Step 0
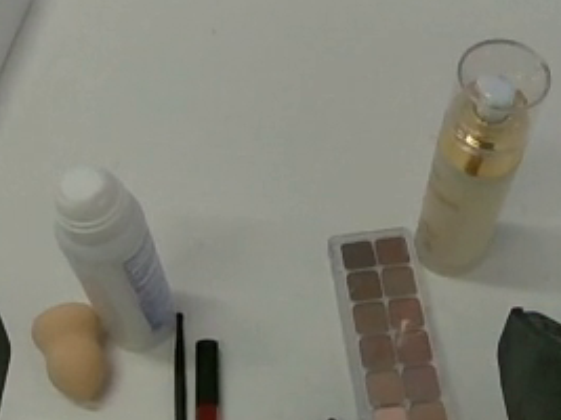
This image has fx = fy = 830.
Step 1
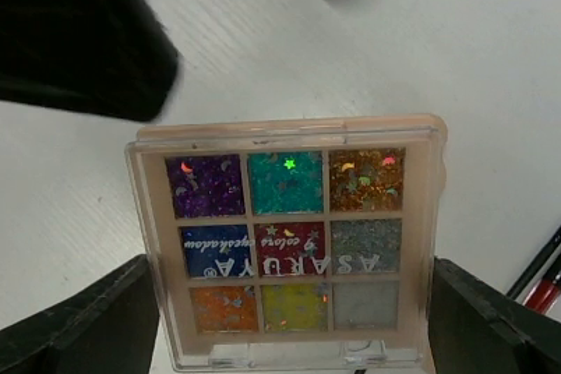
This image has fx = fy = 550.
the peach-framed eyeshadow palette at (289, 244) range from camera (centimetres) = 13.2
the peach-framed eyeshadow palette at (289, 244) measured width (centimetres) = 6.8
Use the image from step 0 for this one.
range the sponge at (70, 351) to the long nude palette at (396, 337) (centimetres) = 18.3
